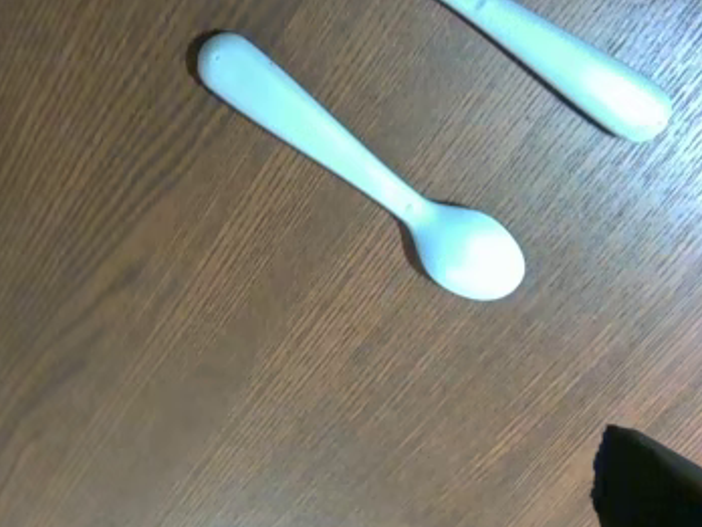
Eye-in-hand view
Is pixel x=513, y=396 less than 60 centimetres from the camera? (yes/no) Yes
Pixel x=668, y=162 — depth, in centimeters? 27.6 centimetres
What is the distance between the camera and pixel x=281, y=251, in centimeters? 26.8 centimetres
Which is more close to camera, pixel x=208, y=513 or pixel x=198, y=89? Pixel x=198, y=89
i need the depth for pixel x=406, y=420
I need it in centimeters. 30.9 centimetres
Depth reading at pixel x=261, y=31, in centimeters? 23.3 centimetres
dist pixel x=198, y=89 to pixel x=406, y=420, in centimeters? 17.4 centimetres
